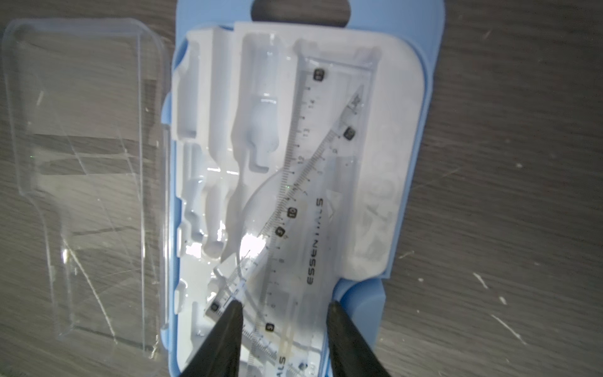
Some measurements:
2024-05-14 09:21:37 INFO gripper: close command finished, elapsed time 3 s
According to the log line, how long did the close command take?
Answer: 3 s
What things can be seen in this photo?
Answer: A blue and white plastic case, clear measuring tools, a clear plastic cover, dark gripper fingers and a dark wood-look surface.
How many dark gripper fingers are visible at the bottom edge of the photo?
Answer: Two
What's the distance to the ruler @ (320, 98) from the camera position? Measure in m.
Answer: roughly 0.078 m
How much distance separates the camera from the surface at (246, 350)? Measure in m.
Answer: roughly 0.099 m
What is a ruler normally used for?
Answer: Measuring and drawing straight lines
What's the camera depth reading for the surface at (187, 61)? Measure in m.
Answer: roughly 0.082 m
